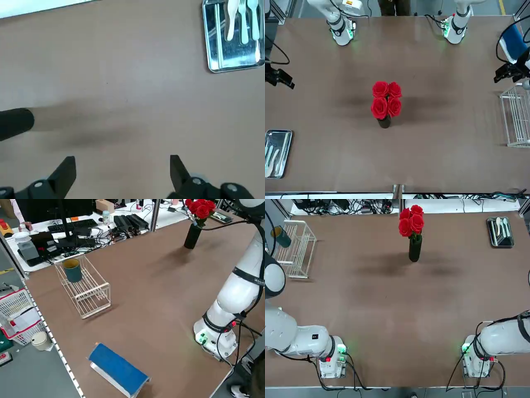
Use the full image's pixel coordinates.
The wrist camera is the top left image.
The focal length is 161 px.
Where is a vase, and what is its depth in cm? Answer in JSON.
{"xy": [14, 122], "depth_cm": 51.3}
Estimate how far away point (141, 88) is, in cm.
59.6
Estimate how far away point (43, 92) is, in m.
0.61
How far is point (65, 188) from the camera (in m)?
0.12
